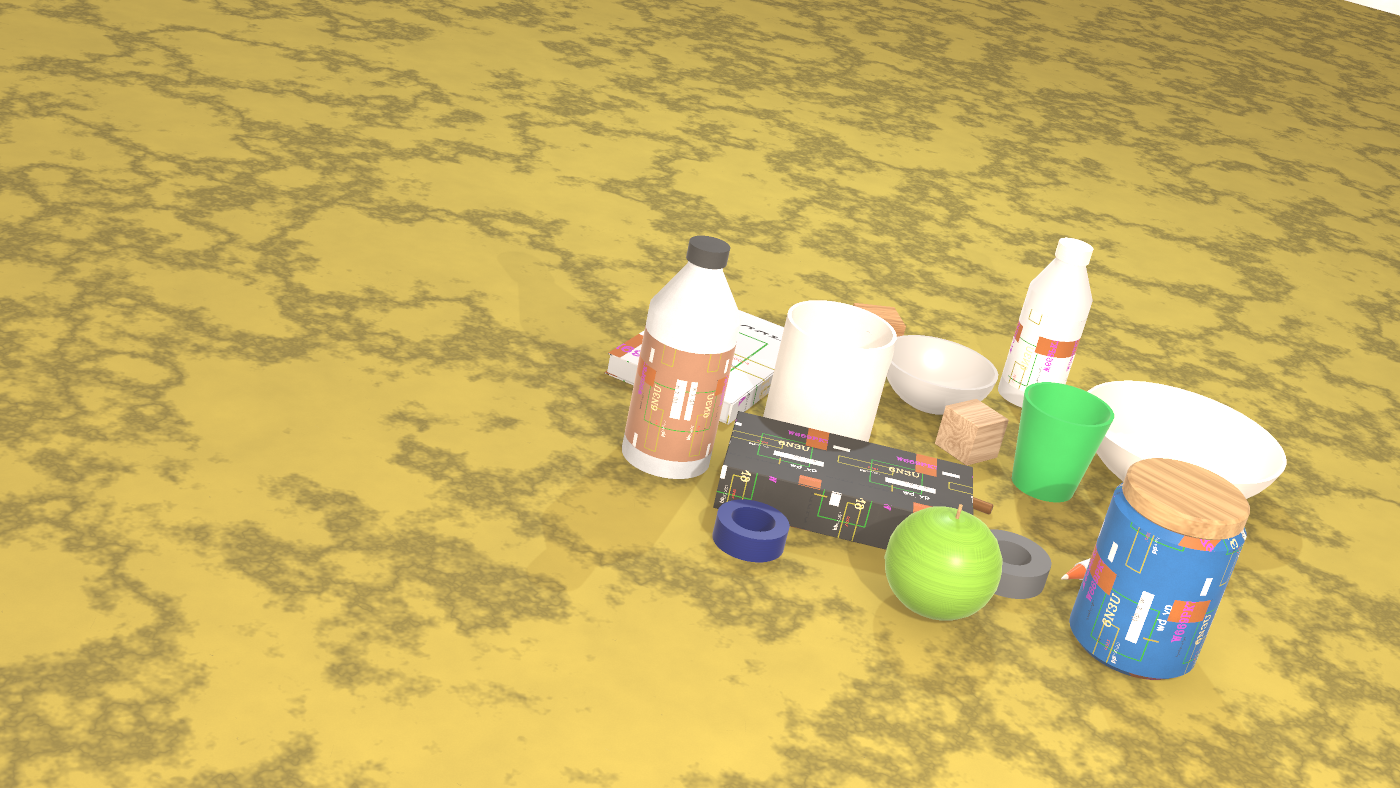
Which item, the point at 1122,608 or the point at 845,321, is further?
the point at 845,321

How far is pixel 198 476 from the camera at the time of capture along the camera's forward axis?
1112 millimetres

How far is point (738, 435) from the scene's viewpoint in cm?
123.4

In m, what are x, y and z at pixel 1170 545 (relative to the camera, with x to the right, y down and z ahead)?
(0.304, 0.098, 1.062)

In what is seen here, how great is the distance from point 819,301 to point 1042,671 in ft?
1.225

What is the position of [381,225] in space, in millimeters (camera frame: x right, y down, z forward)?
(-300, -159, 1548)

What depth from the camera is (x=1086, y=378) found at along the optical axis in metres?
1.547

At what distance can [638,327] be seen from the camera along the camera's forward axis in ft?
4.780

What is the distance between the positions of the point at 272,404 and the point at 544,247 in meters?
0.424

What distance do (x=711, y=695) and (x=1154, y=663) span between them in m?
0.312

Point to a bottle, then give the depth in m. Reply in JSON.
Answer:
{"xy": [684, 367], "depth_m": 1.189}

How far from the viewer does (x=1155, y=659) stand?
43.27 inches

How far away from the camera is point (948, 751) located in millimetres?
1002

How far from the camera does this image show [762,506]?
1183 mm

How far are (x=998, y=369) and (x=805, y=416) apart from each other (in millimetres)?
308

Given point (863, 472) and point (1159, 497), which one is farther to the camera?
point (863, 472)

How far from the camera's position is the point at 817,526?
1199 millimetres

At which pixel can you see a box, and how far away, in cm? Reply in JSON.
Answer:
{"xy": [836, 480], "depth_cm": 120.1}
